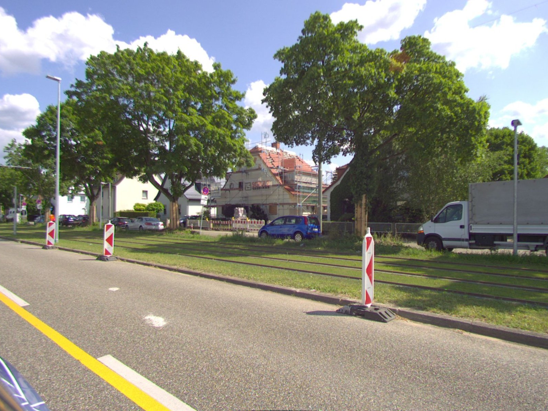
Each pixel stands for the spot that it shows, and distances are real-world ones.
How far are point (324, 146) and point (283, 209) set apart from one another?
16984 mm

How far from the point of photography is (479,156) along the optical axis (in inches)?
555

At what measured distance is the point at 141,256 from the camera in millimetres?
12241

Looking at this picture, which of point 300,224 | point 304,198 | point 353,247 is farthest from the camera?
point 304,198

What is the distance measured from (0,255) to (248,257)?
935 cm

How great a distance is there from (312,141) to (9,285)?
1516cm

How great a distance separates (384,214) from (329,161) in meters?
8.14

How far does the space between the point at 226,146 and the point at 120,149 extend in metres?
8.09

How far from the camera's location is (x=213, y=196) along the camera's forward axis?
44690 mm

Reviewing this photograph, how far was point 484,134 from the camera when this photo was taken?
13521 mm

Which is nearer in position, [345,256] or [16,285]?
[16,285]

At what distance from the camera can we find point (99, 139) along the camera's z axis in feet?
119

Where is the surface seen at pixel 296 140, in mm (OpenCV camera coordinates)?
(1276, -3560, 19349)

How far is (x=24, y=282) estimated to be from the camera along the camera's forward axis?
290 inches

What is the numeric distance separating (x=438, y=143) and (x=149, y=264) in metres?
12.1

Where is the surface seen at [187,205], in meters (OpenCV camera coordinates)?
(-12.65, 0.00, 50.25)

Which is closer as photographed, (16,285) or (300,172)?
(16,285)

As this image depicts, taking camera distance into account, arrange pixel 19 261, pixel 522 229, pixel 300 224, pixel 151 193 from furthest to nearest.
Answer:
pixel 151 193 → pixel 300 224 → pixel 522 229 → pixel 19 261

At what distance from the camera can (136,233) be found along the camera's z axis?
2762 cm

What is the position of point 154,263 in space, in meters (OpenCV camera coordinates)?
(-3.61, 1.70, 10.43)

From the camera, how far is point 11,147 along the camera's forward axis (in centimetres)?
4741

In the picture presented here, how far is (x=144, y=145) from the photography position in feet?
83.7

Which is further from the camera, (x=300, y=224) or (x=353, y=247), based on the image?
(x=300, y=224)
